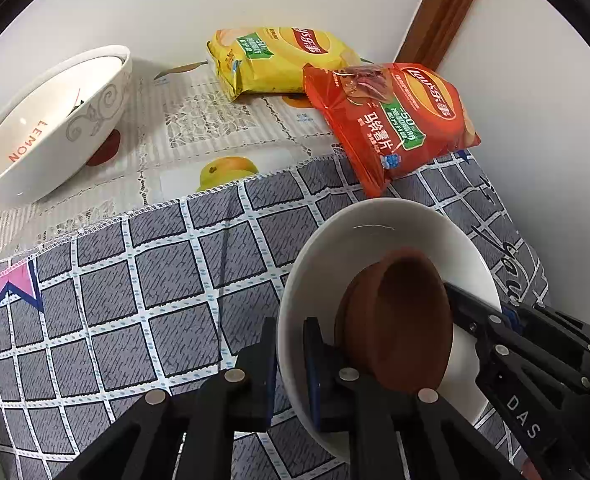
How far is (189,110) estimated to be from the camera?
206mm

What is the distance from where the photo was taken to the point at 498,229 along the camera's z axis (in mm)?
201

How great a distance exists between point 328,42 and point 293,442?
0.359 meters

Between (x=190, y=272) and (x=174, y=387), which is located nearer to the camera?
(x=174, y=387)

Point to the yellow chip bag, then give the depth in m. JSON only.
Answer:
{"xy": [276, 58], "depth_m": 0.194}

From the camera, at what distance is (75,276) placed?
0.118 metres

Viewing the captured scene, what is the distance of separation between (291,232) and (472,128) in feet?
0.782

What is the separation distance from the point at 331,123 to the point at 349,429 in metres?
0.183

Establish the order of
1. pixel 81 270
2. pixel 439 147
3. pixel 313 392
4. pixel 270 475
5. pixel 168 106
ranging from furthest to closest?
pixel 168 106 > pixel 439 147 > pixel 81 270 > pixel 270 475 > pixel 313 392

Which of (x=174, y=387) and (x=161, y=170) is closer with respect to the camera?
(x=174, y=387)

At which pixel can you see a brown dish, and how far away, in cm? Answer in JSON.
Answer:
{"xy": [398, 324], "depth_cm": 11.3}

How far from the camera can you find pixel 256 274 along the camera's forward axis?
0.481 ft

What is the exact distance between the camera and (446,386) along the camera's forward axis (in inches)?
4.31

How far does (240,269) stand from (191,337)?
0.158 feet

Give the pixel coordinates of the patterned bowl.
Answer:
[49,123]

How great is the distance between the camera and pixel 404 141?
0.167 m

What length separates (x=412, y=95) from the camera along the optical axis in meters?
0.182

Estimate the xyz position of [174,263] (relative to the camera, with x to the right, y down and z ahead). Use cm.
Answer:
(-7.0, 1.3, 13.8)

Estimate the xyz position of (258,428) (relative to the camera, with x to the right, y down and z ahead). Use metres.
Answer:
(-0.010, 0.054, 0.059)

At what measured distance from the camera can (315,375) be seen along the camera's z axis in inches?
2.92
